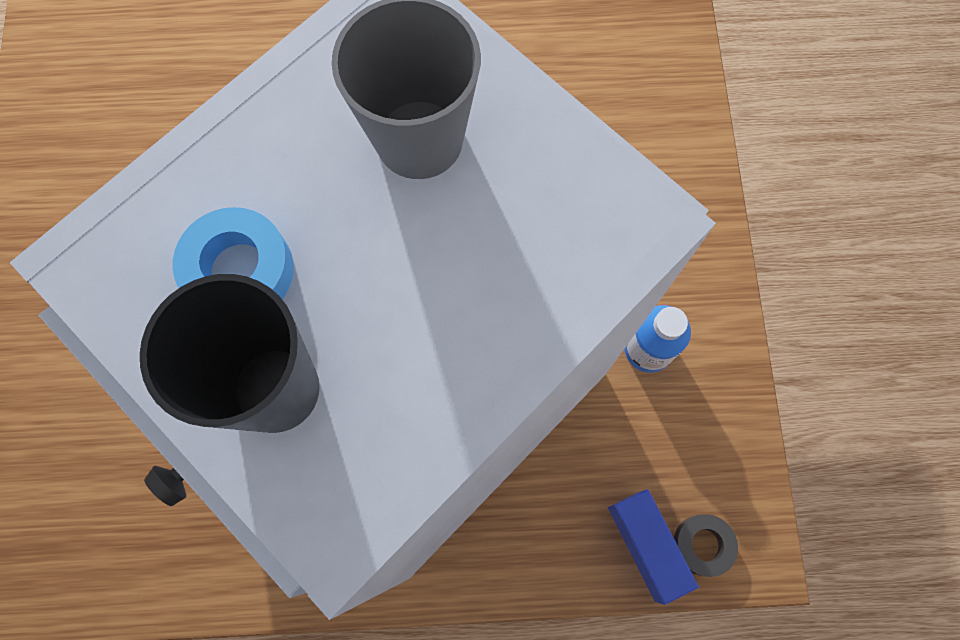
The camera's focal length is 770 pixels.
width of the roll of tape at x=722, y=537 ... 5.6 centimetres
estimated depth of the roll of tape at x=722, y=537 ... 77.2 centimetres
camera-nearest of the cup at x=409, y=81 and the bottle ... the cup
